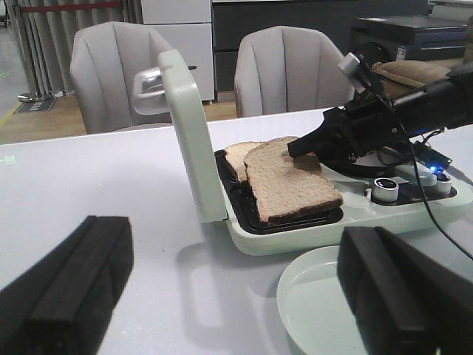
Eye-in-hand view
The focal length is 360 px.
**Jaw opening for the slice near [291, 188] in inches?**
4.0

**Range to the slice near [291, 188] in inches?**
18.7

